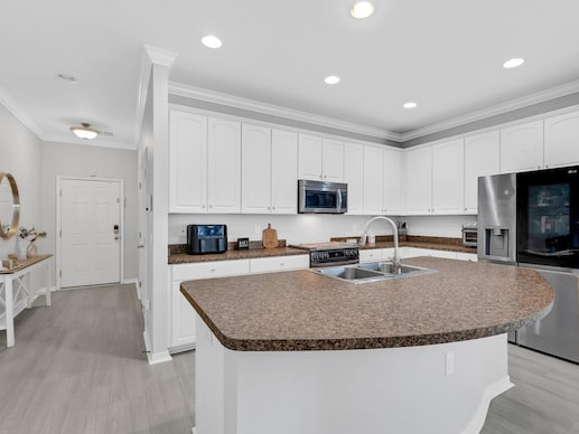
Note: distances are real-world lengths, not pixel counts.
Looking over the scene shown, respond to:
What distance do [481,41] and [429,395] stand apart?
8.40ft

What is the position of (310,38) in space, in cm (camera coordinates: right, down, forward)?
(18, -140, 247)

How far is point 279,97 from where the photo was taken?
372cm

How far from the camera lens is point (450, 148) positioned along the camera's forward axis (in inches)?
166

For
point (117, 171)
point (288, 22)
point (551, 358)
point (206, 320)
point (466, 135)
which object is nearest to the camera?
point (206, 320)

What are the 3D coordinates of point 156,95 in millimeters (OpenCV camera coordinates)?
(-1149, -1066, 2871)

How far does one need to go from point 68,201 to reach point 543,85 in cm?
717

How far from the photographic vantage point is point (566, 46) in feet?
7.91

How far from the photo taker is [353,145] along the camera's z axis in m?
4.53

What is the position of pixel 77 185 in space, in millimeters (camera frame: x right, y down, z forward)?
(-3730, -577, 5990)

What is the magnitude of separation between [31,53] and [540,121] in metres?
4.92

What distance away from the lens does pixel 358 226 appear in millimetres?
4939

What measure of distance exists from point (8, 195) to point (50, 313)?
1.61m

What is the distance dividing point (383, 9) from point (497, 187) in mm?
2248

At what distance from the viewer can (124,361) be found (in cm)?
296

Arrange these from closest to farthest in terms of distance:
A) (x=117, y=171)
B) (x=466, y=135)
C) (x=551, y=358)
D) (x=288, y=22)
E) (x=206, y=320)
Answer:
1. (x=206, y=320)
2. (x=288, y=22)
3. (x=551, y=358)
4. (x=466, y=135)
5. (x=117, y=171)

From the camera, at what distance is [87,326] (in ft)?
13.0

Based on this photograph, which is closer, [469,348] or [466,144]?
[469,348]

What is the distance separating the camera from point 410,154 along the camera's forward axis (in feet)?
16.1

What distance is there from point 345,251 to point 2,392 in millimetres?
3258

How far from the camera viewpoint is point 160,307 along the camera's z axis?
291 centimetres

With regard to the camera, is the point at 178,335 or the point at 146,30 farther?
the point at 178,335
